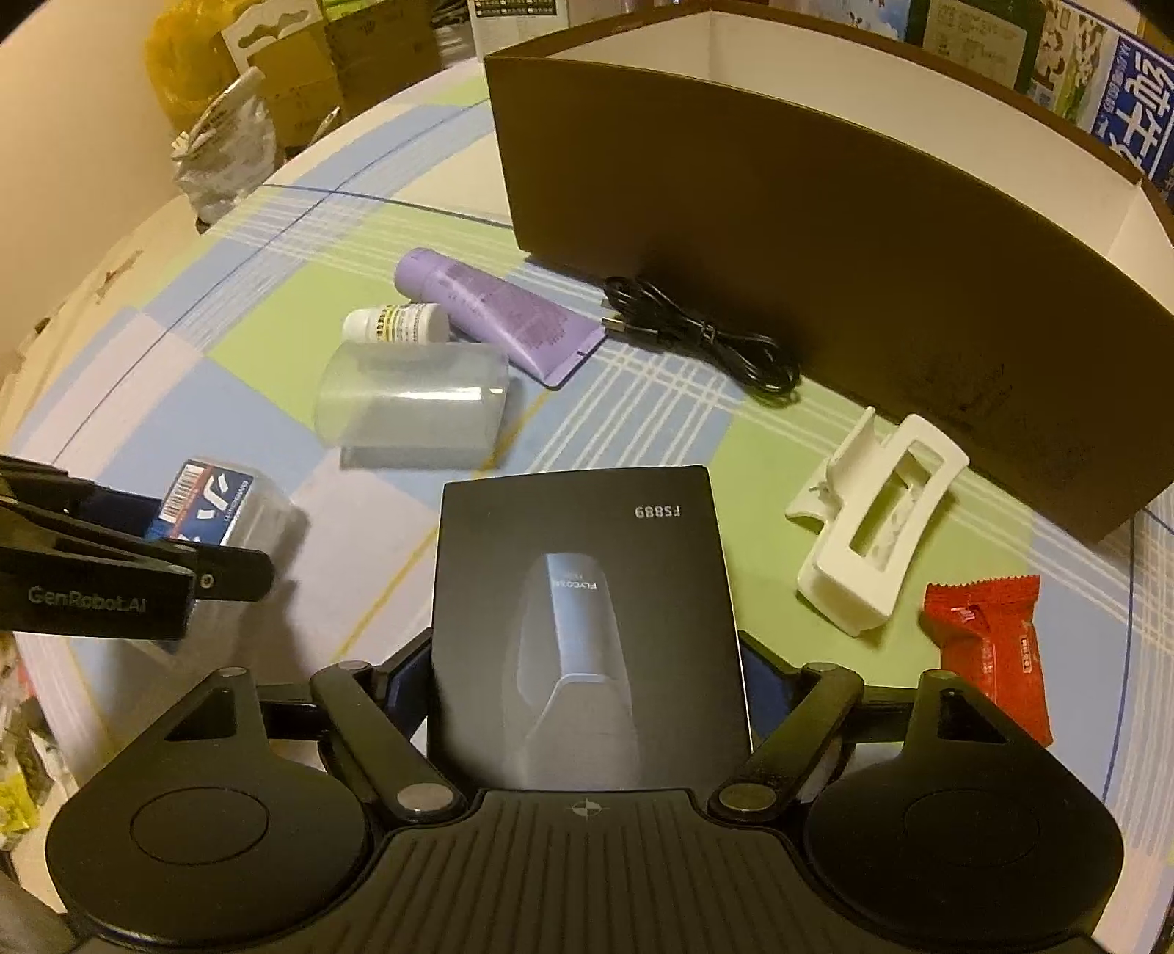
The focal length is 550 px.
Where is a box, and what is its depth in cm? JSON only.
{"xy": [585, 641], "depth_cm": 11.5}
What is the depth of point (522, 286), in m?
0.255
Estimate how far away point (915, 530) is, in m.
0.151
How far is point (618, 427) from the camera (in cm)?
20.7
